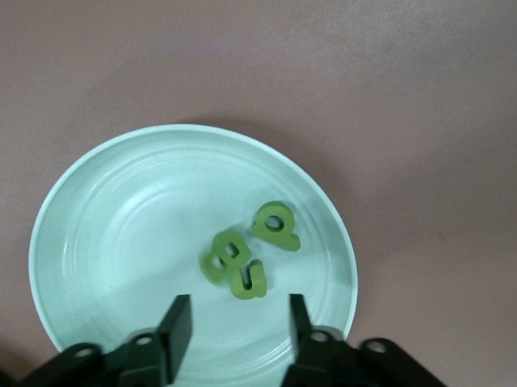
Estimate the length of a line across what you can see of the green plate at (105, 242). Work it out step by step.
Real size ≈ 19.1 cm
Edge pixels: (29, 255), (354, 255)
Size in pixels = 354 - 29 = 325 px
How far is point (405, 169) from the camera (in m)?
0.196
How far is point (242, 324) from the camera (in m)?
0.220
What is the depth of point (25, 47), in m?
0.189
